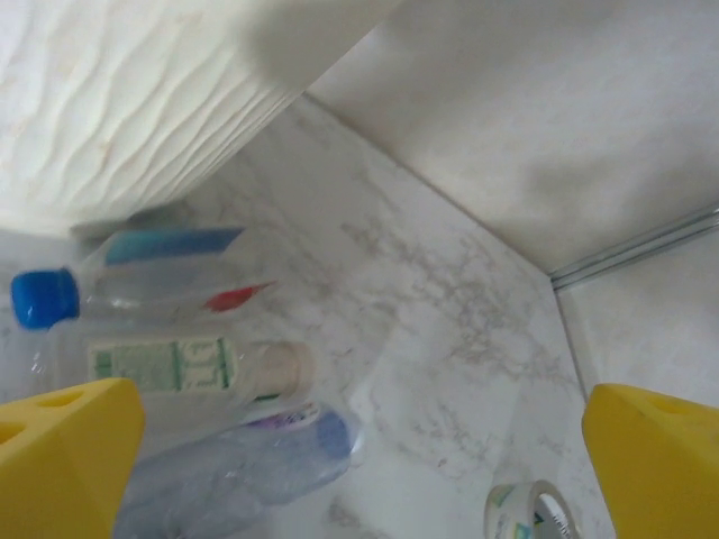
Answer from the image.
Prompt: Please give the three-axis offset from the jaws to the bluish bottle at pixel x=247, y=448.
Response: Left: 0.065 m, then down: 0.138 m, then forward: 0.095 m.

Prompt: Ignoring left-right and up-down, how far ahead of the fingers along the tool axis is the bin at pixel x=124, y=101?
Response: 0.116 m.

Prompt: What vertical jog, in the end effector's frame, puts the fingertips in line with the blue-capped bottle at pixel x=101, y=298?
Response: Down: 0.065 m.

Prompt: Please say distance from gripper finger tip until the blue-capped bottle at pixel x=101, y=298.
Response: 0.213 m.

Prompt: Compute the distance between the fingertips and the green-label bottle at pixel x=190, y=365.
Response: 0.166 m.

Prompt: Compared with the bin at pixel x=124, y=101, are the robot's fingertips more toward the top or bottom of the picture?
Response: Bottom.

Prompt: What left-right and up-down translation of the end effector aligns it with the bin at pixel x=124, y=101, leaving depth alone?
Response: Left: 0.097 m, then up: 0.044 m.

